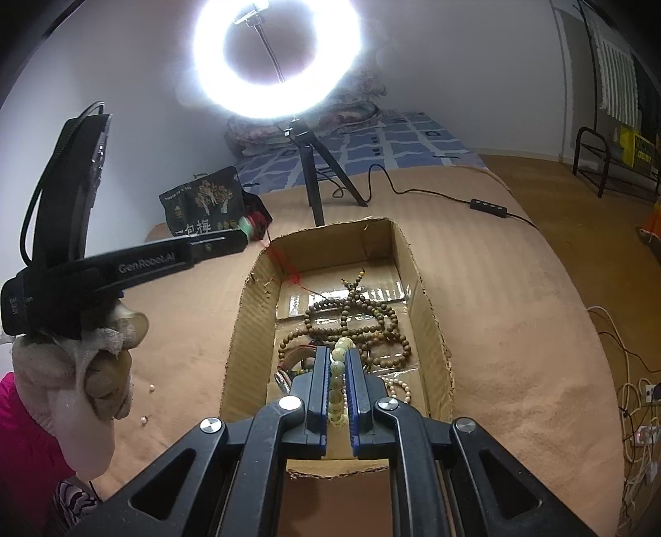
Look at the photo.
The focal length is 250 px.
point (x=443, y=86) camera distance (millimeters): 1084
sensor-to-shallow cardboard box at (x=429, y=330) distance (millimeters): 201
